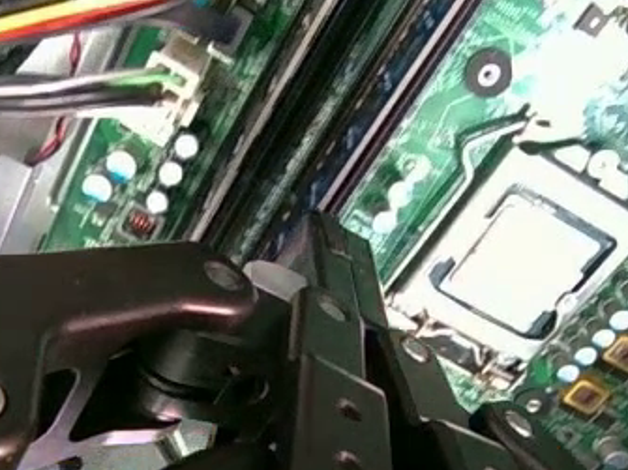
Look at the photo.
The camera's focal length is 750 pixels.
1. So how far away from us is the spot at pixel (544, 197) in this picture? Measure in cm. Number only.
19.9
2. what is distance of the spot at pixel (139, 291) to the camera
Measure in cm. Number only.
10.3
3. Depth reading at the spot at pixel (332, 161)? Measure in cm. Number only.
19.2
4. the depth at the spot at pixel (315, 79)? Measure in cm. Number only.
18.6
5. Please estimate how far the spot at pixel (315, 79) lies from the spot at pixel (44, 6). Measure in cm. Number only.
7.1
